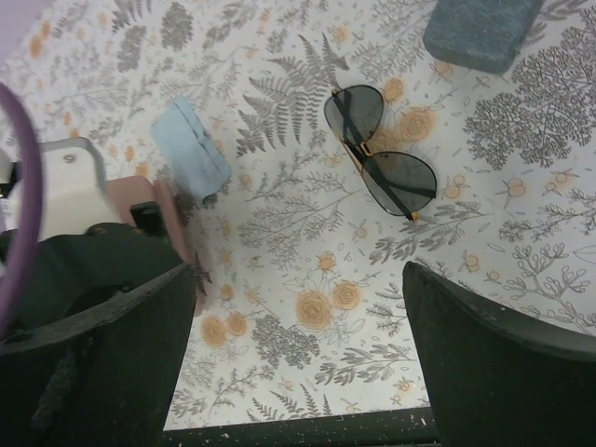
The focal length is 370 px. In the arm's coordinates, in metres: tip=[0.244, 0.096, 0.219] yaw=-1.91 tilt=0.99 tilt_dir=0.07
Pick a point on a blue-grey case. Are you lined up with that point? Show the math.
Blue-grey case: pixel (479, 34)
Going straight down, the gripper lands at: (421, 249)
Offset right in the image: about 0.052 m
Offset up in the image: about 0.158 m
Image right, in the arm's axes = (cos(yaw), sin(yaw)) = (cos(-1.91), sin(-1.91)) = (-0.333, -0.943)
Image up, in the arm's axes = (-sin(yaw), cos(yaw)) = (0.943, -0.333)
Move = offset right * image right + offset up * image up = 0.052 * (-0.333, -0.943) + 0.158 * (0.943, -0.333) = (0.132, -0.102) m
Goal = tip + move = (0.244, 0.096) + (0.132, -0.102) = (0.376, -0.006) m
Length of the move = sqrt(0.132^2 + (-0.102)^2) = 0.167 m
Lined up (within 0.02 m)? 0.167 >= 0.02, so no
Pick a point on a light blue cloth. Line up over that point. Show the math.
Light blue cloth: pixel (201, 169)
Going straight down, the gripper lands at: (421, 249)
Offset right in the image: about -0.259 m
Offset up in the image: about 0.091 m
Image right, in the arm's axes = (cos(yaw), sin(yaw)) = (cos(-1.91), sin(-1.91)) = (-0.333, -0.943)
Image up, in the arm's axes = (-sin(yaw), cos(yaw)) = (0.943, -0.333)
Move = offset right * image right + offset up * image up = -0.259 * (-0.333, -0.943) + 0.091 * (0.943, -0.333) = (0.172, 0.214) m
Goal = tip + move = (0.244, 0.096) + (0.172, 0.214) = (0.416, 0.310) m
Length of the move = sqrt(0.172^2 + 0.214^2) = 0.275 m
Lined up to begin with (within 0.02 m)? 0.275 >= 0.02, so no
